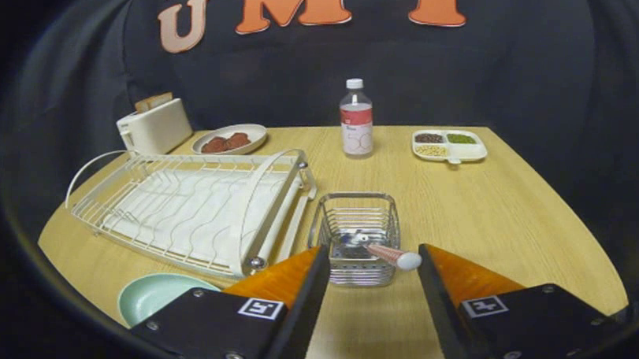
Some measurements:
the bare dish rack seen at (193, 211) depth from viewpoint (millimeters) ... 342
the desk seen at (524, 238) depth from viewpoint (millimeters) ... 189
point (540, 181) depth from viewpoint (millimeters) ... 255
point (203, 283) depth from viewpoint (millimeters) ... 209
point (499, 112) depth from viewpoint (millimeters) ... 496
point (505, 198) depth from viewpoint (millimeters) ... 256
